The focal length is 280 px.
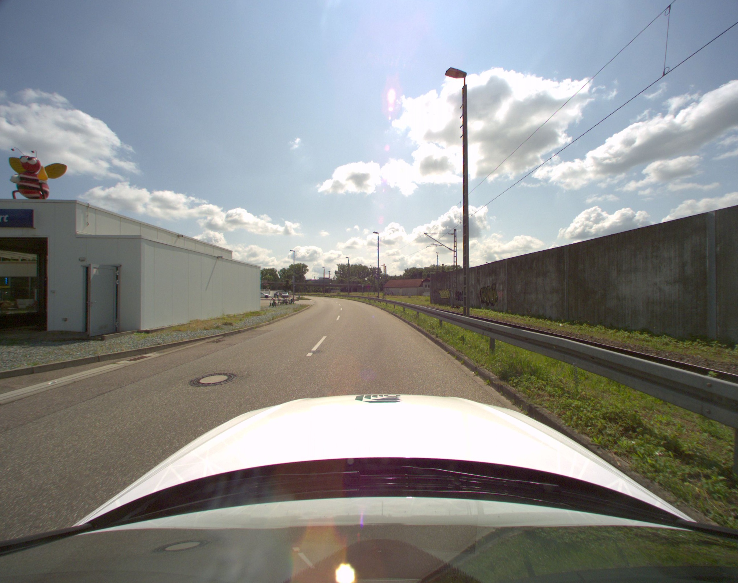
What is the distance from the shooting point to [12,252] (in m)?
11.9

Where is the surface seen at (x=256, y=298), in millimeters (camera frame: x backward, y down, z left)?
(-19992, 625, 8542)

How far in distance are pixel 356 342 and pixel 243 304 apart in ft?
40.6

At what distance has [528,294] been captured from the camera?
58.7ft

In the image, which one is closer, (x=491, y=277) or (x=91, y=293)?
(x=91, y=293)

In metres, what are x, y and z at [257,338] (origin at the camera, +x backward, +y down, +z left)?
(-9.78, 1.68, 4.15)

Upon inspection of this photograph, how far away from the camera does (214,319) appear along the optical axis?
13261mm

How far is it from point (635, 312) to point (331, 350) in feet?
39.5

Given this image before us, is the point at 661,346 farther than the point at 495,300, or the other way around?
the point at 495,300

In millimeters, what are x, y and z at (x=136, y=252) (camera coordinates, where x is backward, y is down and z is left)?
(-9484, -1252, 8150)

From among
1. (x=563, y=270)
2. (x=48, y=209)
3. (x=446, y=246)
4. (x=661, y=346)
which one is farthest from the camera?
(x=446, y=246)

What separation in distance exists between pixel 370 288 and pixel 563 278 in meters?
26.8

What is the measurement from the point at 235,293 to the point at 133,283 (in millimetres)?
7299

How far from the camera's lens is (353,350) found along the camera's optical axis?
7249 mm

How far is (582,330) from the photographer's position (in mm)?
11495

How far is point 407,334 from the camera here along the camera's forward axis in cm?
969

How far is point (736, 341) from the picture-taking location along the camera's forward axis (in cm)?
795

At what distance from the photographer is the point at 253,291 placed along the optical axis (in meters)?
19.6

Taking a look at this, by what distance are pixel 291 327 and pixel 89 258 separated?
729 centimetres

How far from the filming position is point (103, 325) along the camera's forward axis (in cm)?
899

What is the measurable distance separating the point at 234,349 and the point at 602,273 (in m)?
15.1

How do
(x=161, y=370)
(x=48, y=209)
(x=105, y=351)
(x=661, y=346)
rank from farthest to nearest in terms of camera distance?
1. (x=48, y=209)
2. (x=661, y=346)
3. (x=105, y=351)
4. (x=161, y=370)
